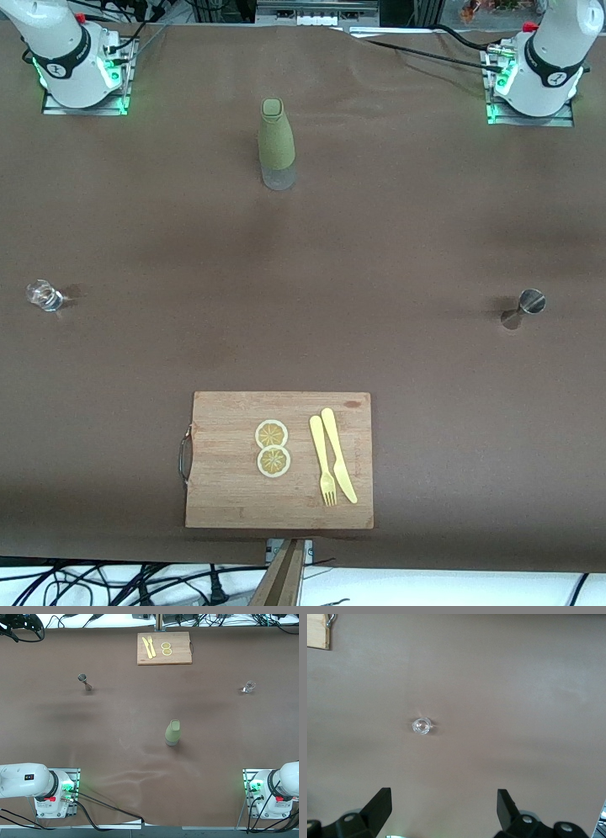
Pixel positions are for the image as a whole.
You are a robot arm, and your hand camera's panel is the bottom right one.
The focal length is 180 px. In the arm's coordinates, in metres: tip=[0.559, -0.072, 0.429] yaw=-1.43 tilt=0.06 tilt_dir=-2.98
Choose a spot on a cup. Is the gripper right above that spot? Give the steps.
Cup: pixel (421, 726)
Where the gripper would land: (452, 721)
Error right in the picture: about -0.102 m
Error up in the picture: about -0.014 m
Picture right, in the arm's axes = (cos(yaw), sin(yaw)) = (cos(-1.43), sin(-1.43)) = (0.140, -0.990)
Picture up, in the arm's axes = (-sin(yaw), cos(yaw)) = (0.990, 0.140)
Move = error right * picture right + error up * picture up = -0.102 * (0.140, -0.990) + (-0.014) * (0.990, 0.140) = (-0.028, 0.099) m
Target = tip + move = (0.559, -0.072) + (-0.028, 0.099) = (0.531, 0.027) m
Distance to move = sqrt((-0.028)^2 + 0.099^2) = 0.103 m
Lined up (within 0.02 m)? 0.103 >= 0.02, so no
